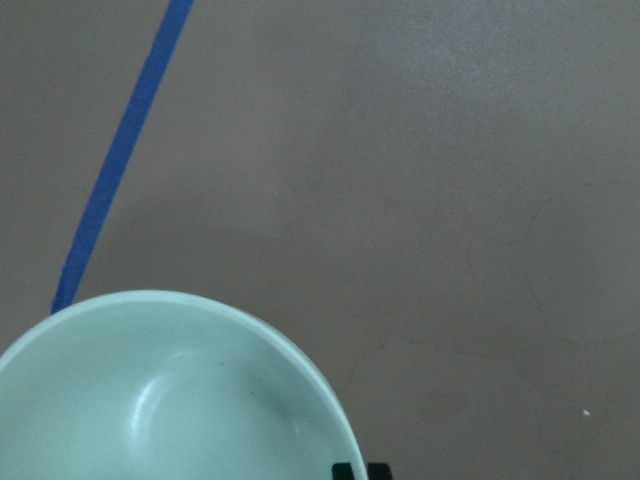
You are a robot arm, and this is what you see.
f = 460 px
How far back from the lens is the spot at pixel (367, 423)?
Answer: 19 centimeters.
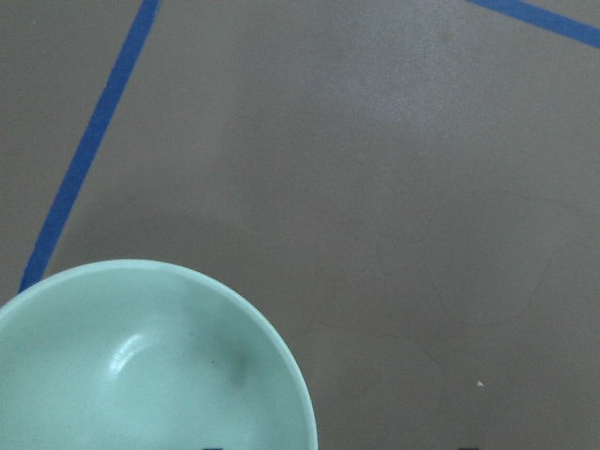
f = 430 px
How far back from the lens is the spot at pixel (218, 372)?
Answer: 20 centimeters.
